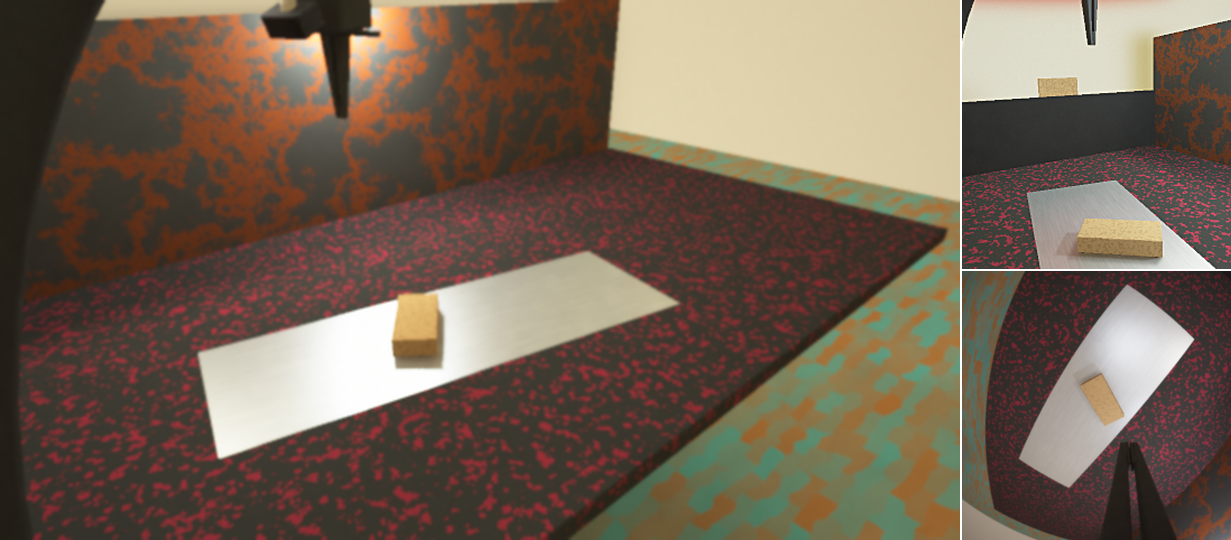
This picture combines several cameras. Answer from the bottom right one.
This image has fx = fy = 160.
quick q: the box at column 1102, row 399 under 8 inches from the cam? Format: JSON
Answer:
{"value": false}
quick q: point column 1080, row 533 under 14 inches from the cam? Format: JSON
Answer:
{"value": false}
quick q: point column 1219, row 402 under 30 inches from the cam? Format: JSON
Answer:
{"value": true}
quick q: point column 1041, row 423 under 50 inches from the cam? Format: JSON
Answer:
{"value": true}
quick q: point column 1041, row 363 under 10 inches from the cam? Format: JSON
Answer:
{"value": false}
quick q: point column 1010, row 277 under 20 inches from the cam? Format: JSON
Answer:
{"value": false}
